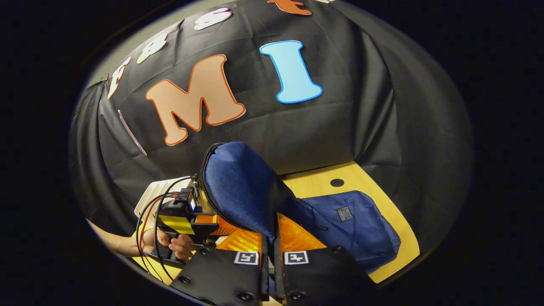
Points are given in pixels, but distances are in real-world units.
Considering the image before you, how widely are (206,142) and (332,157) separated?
1.728 feet

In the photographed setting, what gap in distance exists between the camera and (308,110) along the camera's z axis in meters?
0.44

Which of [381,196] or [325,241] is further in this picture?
[381,196]

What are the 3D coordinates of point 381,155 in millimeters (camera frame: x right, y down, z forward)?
(515, -5, 490)

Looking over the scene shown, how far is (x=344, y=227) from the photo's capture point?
0.25 metres

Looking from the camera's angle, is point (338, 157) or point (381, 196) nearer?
point (381, 196)

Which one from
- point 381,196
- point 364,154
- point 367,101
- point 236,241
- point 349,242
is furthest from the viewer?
point 364,154

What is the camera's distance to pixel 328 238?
0.23 m

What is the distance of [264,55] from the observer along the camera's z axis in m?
0.34

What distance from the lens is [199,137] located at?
0.47 metres

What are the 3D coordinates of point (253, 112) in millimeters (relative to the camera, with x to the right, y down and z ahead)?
(-62, -171, 441)

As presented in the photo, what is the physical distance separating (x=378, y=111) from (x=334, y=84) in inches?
9.32

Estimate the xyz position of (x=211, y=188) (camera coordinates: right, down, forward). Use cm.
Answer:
(-4.9, 2.9, 10.0)

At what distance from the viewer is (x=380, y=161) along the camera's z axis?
503mm

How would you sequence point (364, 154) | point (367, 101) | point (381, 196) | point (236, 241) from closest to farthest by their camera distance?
point (236, 241)
point (381, 196)
point (367, 101)
point (364, 154)

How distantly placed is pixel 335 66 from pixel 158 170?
98.8cm

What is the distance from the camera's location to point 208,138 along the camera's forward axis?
483 millimetres

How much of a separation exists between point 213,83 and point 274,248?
19.81 inches

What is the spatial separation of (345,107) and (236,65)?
42.8cm

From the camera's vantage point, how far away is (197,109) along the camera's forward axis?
41.0cm

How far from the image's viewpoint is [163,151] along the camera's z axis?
0.49 meters

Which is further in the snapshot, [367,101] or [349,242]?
[367,101]

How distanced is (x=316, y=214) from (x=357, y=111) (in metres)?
0.45
